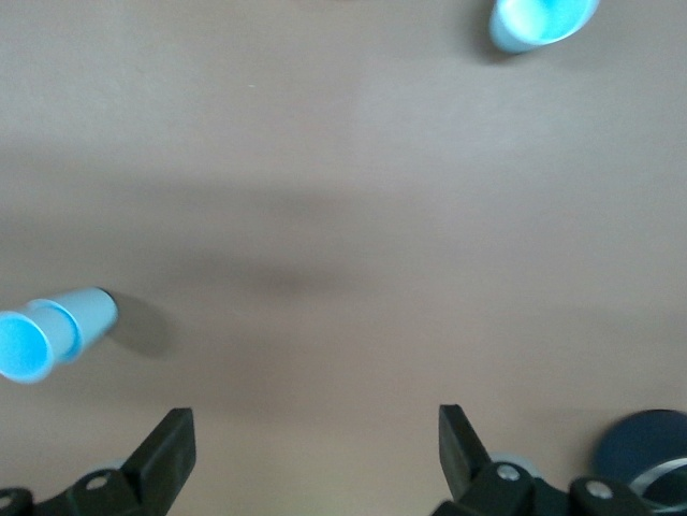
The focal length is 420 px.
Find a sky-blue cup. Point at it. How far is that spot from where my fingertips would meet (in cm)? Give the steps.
Where the fingertips would meet: pixel (318, 411), depth ≈ 16.4 cm
Sky-blue cup: pixel (46, 333), depth ≈ 43.7 cm
Forward = object depth − fingertip depth = 43.7 − 16.4 = 27.3 cm
Right of the fingertips ≈ -30.8 cm
Down from the fingertips ≈ 1.9 cm
Distance = √(forward² + right² + down²) = √(27.3² + (-30.8)² + 1.9²) = 41.2 cm
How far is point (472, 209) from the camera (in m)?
0.479
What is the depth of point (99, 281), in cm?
54.9
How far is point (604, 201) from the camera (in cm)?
46.1
